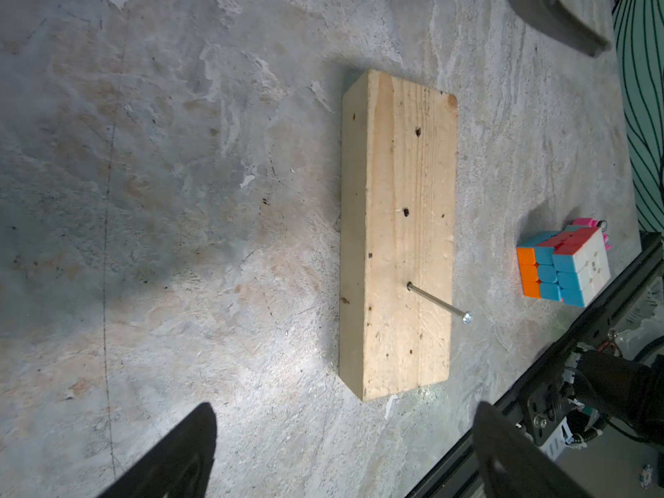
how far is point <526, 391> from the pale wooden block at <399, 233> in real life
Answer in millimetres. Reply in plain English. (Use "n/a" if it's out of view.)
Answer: Somewhere around 264 mm.
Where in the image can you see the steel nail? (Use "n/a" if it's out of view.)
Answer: <437, 301>
